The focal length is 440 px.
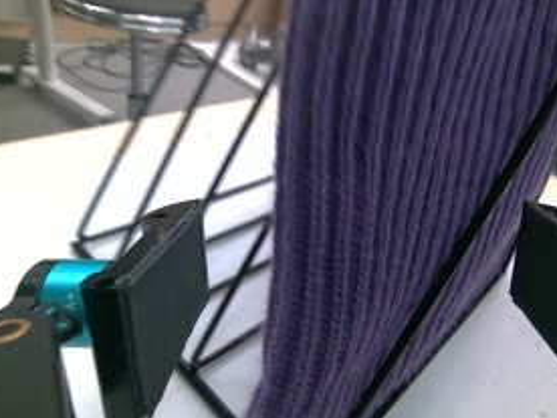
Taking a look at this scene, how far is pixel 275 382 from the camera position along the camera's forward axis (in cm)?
11.0

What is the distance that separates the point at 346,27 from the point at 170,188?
0.223 meters

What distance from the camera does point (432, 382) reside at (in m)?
0.193

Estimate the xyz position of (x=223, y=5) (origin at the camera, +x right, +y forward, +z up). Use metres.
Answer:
(-0.330, 2.681, 1.236)

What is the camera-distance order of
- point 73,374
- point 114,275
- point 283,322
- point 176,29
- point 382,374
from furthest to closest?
point 176,29, point 73,374, point 382,374, point 283,322, point 114,275

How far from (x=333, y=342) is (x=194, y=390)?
0.299 ft

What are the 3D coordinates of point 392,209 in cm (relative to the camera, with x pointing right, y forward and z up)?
(2.7, 10.0, 0.0)

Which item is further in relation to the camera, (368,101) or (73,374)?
(73,374)

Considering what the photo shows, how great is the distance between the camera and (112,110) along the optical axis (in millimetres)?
1774

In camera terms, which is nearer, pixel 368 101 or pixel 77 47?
pixel 368 101

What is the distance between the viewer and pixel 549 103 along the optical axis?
118mm

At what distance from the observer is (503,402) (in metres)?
0.189

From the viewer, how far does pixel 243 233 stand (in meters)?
0.258

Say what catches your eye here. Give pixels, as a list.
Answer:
- black wire stand (235, 287)

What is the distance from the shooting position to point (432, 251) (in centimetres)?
11.9

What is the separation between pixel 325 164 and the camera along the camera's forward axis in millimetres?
88

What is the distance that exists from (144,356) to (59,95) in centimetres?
185.4

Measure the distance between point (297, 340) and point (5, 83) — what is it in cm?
207.5
